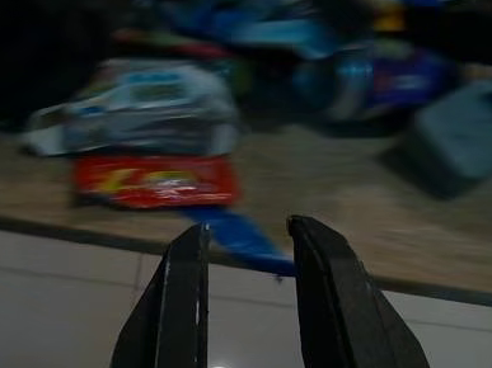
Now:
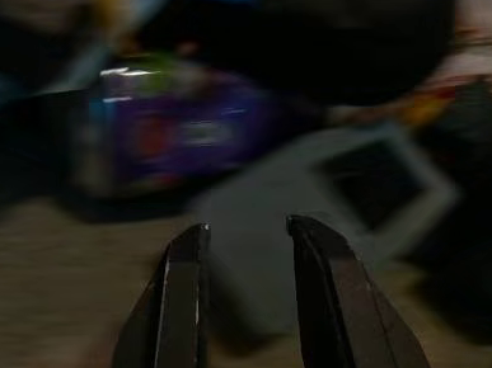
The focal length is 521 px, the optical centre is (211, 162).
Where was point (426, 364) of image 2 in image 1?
on the gripper
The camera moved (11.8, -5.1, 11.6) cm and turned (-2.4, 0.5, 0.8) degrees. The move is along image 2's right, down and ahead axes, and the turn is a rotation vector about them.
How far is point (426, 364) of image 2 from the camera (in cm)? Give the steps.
Same point in image 1: it moves with the camera, so can't triangulate
Depth ≈ 7.1 cm
